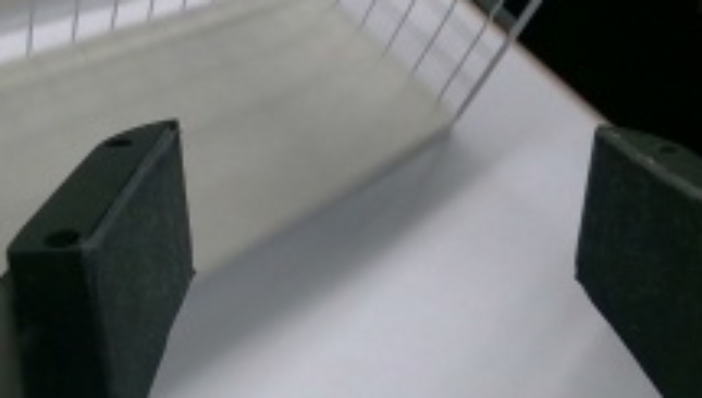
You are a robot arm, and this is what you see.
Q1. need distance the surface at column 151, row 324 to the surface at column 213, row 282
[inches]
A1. 9.9 inches

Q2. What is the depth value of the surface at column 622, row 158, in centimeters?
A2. 10.1 centimeters

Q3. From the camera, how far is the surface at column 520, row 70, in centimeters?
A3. 56.6 centimeters

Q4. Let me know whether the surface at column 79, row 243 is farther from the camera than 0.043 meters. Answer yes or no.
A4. yes

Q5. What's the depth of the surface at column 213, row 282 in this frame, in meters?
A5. 0.340 meters

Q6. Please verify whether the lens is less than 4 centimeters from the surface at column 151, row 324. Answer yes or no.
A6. no

